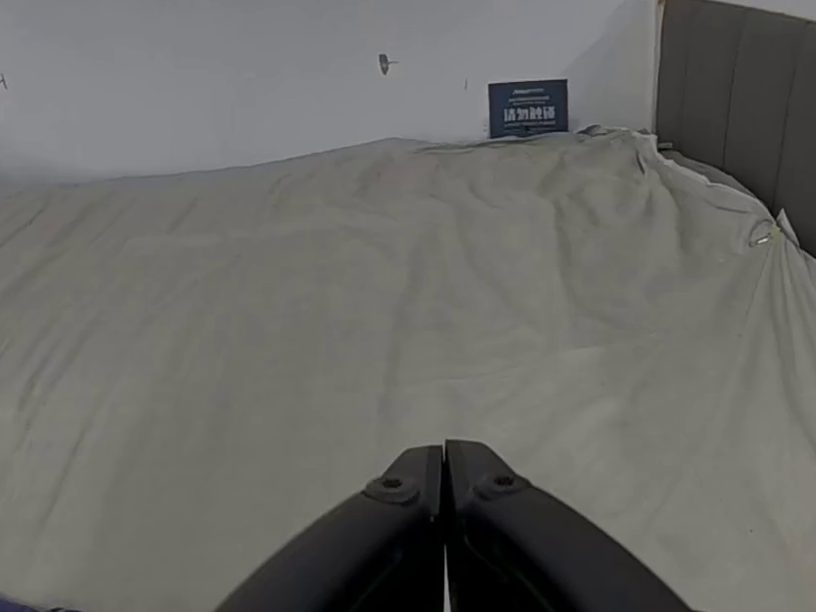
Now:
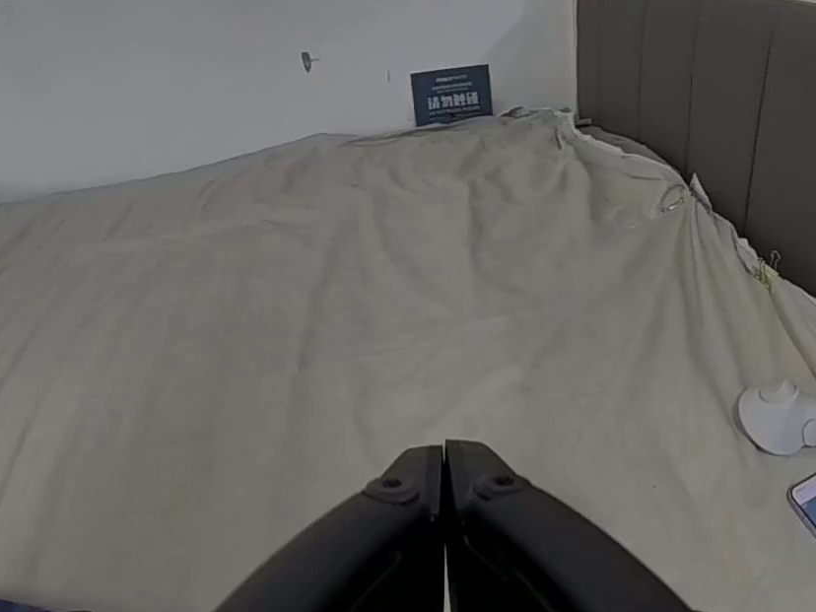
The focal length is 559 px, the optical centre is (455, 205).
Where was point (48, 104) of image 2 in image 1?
[114, 88]
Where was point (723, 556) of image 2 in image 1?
[815, 602]
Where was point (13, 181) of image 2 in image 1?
[71, 163]
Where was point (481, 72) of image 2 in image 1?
[559, 87]
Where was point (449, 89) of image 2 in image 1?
[526, 102]
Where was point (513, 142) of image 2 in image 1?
[594, 162]
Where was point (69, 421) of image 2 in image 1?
[132, 425]
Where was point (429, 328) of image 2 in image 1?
[521, 354]
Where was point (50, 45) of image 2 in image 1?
[120, 29]
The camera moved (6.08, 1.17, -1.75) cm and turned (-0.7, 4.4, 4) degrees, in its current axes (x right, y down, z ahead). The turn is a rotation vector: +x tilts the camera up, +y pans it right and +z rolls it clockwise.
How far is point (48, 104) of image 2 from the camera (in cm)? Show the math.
Match in image 1: (114, 88)
Lens distortion: too large to triangulate
Depth ~ 107.6 cm
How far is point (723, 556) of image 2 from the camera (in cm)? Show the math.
Match in image 1: (815, 602)
Lens distortion: too large to triangulate
Depth ~ 31.1 cm
